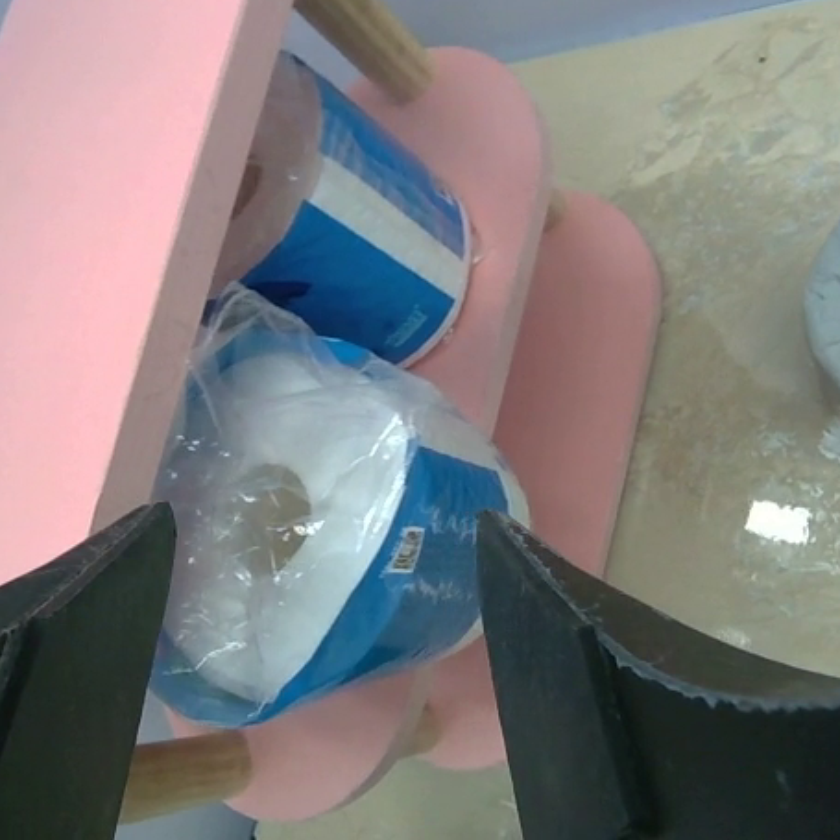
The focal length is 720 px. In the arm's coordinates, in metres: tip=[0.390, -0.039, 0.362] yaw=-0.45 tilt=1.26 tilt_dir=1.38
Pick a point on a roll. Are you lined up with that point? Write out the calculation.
Roll: pixel (348, 235)
Where the gripper would land if it went straight down: (721, 599)
Error right in the picture: about -0.048 m
Error up in the picture: about 0.118 m
Picture right, in the arm's axes = (cos(yaw), sin(yaw)) = (cos(-0.45), sin(-0.45)) = (0.900, -0.435)
Picture up, in the arm's axes = (-sin(yaw), cos(yaw)) = (0.435, 0.900)
Move = error right * picture right + error up * picture up = -0.048 * (0.900, -0.435) + 0.118 * (0.435, 0.900) = (0.008, 0.127) m
Target = tip + move = (0.390, -0.039) + (0.008, 0.127) = (0.398, 0.088) m
Distance to move = sqrt(0.008^2 + 0.127^2) = 0.127 m
Lined up (within 0.02 m)? 0.127 >= 0.02, so no
